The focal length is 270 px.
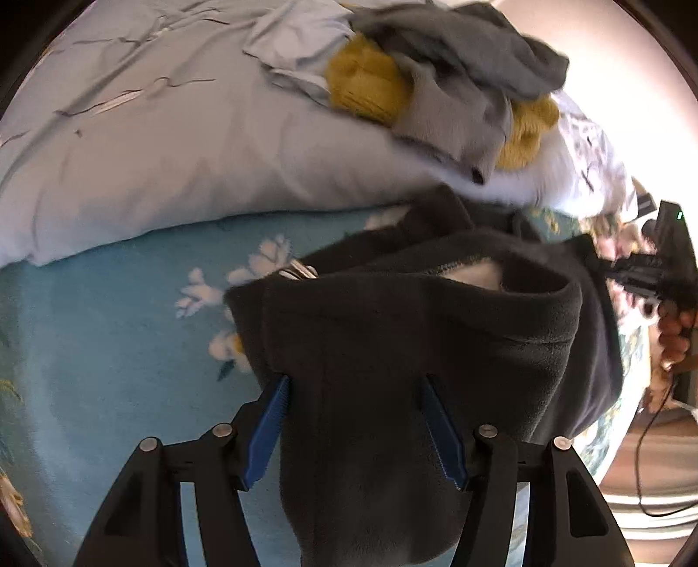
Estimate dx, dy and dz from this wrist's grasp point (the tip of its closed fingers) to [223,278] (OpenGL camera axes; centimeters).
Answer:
(-8.8, 5.0, -4.0)

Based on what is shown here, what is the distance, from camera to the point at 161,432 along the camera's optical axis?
5.09 inches

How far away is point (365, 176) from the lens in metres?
0.188

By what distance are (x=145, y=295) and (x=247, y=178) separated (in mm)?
108

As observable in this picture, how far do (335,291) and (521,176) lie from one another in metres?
0.291

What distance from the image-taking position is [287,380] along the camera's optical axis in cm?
11.5

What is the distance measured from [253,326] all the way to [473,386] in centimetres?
11.9

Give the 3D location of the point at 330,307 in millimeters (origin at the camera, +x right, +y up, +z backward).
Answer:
(-10, -3, -126)

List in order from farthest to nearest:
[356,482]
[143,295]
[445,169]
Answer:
[445,169] > [143,295] > [356,482]

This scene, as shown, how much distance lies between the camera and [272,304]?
13.0cm

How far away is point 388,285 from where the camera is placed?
12.9cm

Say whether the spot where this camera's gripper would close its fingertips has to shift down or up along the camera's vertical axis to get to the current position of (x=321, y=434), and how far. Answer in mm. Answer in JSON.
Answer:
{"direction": "down", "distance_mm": 28}

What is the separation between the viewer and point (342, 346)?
0.401ft

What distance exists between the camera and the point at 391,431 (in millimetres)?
113

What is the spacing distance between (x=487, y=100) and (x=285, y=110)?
181 mm

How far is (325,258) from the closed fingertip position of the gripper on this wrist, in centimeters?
8.1

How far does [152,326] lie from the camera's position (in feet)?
0.458

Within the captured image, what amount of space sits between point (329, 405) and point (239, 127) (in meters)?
0.188

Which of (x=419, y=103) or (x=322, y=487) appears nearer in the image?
(x=322, y=487)

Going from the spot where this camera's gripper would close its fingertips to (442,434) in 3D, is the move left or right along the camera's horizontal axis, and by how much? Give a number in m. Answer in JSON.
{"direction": "right", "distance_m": 0.033}

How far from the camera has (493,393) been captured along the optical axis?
0.120 metres

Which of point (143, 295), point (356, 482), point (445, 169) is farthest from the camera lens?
point (445, 169)

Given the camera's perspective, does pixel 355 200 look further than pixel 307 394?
Yes

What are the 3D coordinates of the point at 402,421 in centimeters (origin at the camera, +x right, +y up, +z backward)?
(2.4, -5.6, -11.4)

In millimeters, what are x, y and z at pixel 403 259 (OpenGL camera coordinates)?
(31, 25, -159)

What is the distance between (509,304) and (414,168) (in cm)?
13.5

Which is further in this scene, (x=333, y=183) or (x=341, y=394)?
(x=333, y=183)
